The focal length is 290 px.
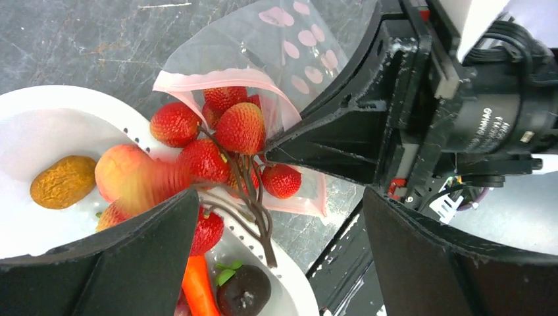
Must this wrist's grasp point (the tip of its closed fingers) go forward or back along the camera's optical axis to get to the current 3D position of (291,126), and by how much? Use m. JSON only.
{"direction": "forward", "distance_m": 0.042}

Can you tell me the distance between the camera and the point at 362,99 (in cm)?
14.4

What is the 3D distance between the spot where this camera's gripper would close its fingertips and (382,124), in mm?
71

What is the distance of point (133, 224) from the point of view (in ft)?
0.315

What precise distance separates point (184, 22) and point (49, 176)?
25.2 centimetres

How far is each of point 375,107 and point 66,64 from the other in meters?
0.395

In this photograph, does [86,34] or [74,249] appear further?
[86,34]

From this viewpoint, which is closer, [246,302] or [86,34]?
[246,302]

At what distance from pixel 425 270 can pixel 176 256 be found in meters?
0.093

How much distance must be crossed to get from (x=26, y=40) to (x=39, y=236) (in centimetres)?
24.0

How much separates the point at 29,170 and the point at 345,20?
45.3 cm

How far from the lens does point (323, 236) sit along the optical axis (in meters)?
0.405

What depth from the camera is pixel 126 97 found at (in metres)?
0.367

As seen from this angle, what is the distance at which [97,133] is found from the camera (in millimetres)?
287

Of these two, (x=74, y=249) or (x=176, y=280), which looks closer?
(x=74, y=249)

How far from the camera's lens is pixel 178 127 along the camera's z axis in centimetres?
21.3

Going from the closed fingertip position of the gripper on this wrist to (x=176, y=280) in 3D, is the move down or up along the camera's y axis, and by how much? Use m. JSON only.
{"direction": "down", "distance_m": 0.032}

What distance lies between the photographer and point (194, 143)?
0.215 m

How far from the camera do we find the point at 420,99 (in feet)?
0.444

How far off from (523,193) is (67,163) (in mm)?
668

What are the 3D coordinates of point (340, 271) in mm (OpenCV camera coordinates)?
(81, 161, 404)

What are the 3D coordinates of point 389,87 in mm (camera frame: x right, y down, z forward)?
(51, -34, 137)

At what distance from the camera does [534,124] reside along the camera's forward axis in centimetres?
13.4

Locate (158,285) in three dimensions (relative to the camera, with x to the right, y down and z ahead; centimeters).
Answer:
(-4.5, 4.5, 10.1)

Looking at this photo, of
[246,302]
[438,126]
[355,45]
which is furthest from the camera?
[355,45]

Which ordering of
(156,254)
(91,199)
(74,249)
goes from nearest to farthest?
(74,249) < (156,254) < (91,199)

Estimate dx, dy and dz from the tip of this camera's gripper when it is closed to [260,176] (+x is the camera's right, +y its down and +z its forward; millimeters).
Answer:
(-17, -3, 93)
